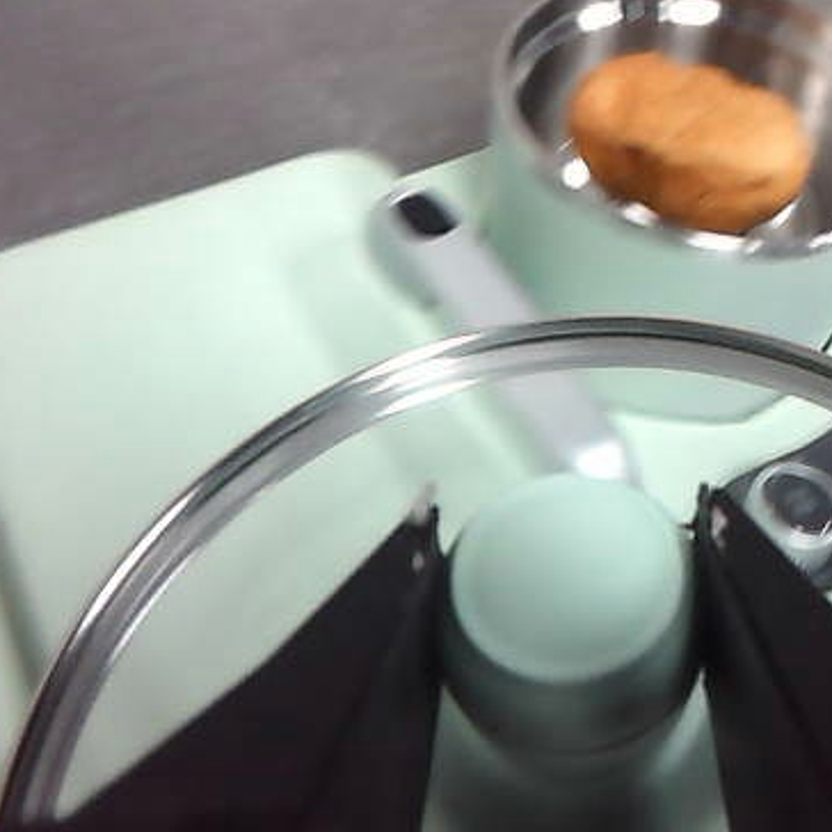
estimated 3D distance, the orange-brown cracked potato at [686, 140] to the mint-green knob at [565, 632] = 29 cm.
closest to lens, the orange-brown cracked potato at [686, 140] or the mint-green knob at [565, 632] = The mint-green knob.
